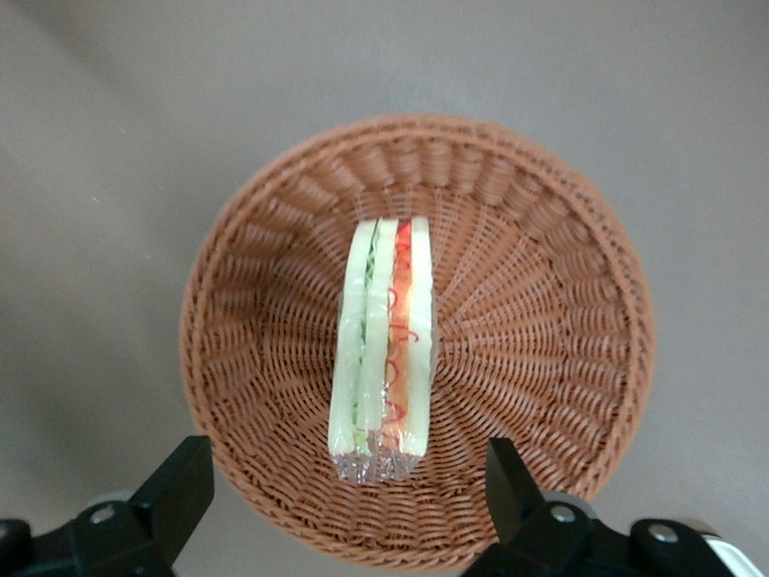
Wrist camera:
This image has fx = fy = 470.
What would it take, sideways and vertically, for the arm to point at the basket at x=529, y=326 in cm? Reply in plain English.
11.0 centimetres to the right and 0.4 centimetres up, then it's aligned.
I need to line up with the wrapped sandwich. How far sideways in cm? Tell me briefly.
1.1 centimetres to the right or so.
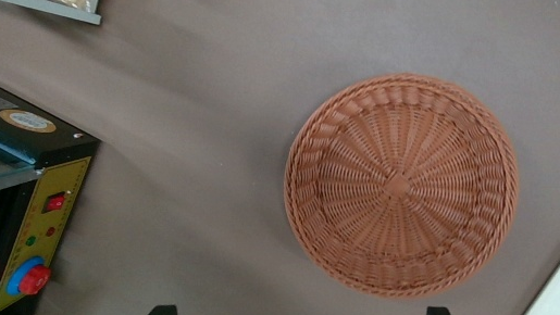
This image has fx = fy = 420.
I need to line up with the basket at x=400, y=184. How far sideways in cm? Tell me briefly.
10.1 centimetres to the right or so.
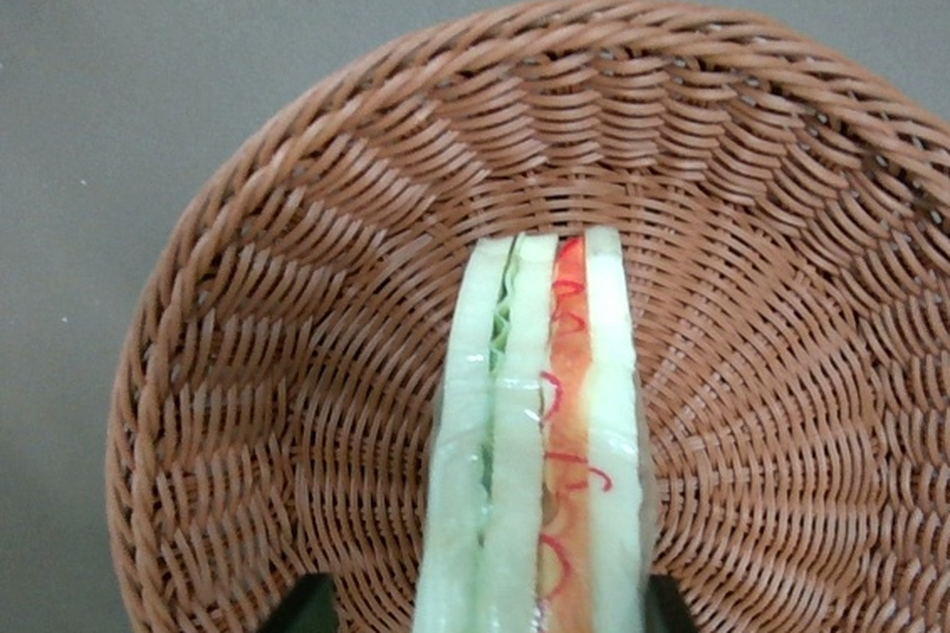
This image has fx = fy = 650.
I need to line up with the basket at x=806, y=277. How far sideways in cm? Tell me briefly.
10.3 centimetres to the right or so.
